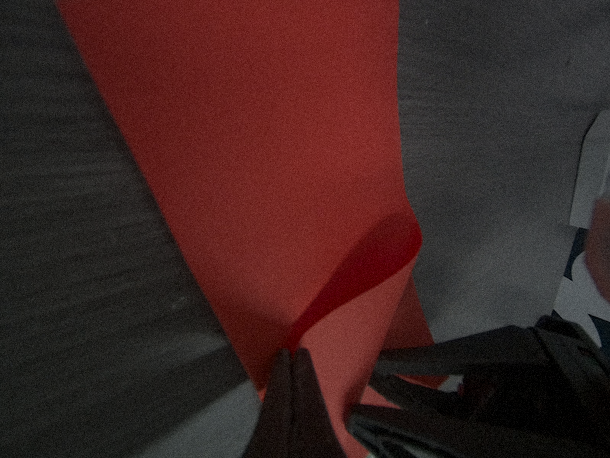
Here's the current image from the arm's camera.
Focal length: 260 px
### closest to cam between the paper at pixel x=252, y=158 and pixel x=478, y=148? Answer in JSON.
{"result": "paper at pixel x=252, y=158"}

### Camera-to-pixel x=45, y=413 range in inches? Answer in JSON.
{"result_in": 2.3}

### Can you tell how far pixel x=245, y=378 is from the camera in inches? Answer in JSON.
{"result_in": 3.7}

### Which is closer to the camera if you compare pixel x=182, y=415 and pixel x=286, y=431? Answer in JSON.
{"result": "pixel x=286, y=431"}

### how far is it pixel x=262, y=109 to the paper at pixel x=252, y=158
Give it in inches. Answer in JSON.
{"result_in": 0.5}

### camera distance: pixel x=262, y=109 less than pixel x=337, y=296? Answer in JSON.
{"result": true}

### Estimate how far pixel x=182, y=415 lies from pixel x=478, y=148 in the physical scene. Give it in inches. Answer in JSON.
{"result_in": 7.7}

